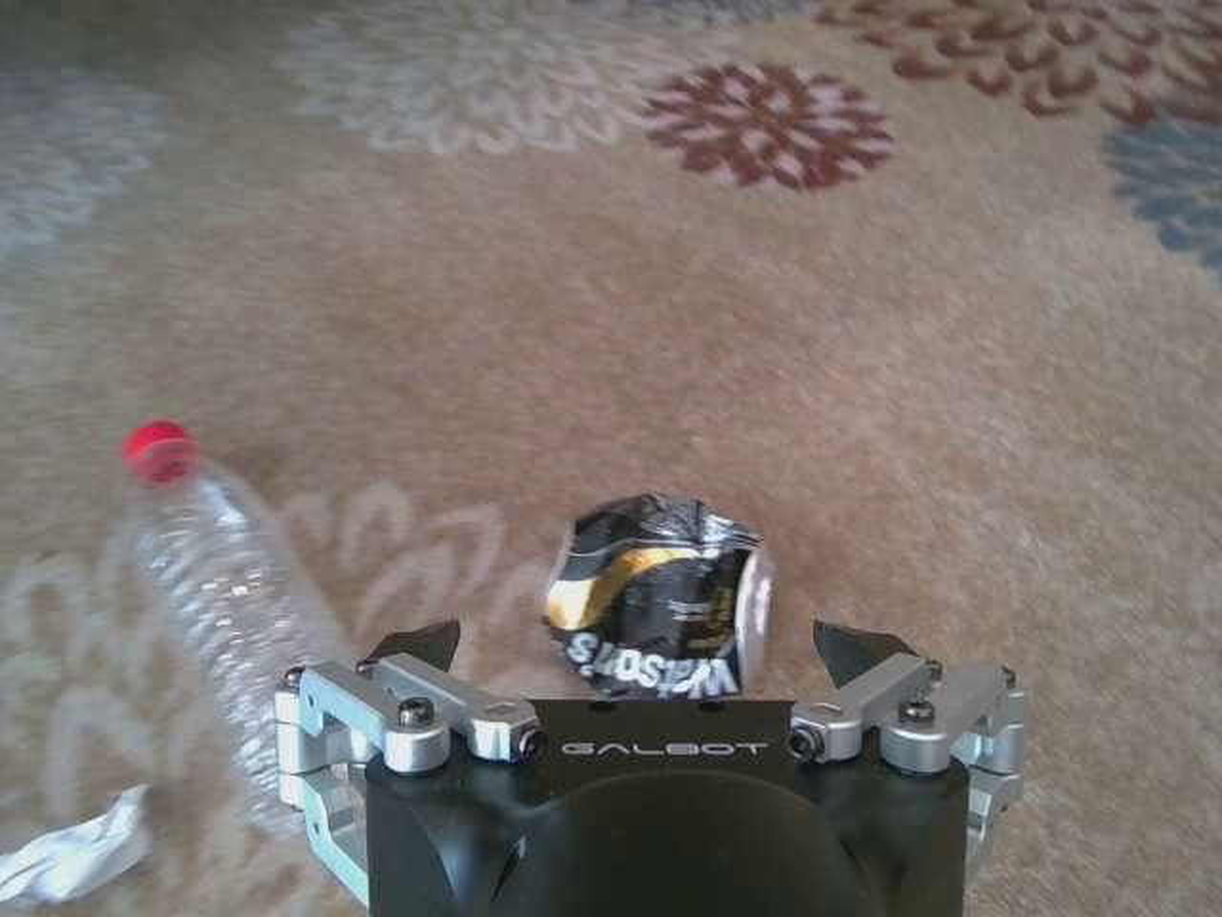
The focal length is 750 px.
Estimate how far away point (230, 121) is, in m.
0.652
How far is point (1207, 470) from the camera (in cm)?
41.1
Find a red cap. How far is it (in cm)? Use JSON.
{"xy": [159, 449], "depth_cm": 37.7}
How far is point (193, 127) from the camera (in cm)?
64.5
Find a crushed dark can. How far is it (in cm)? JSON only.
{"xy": [659, 597], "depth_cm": 32.0}
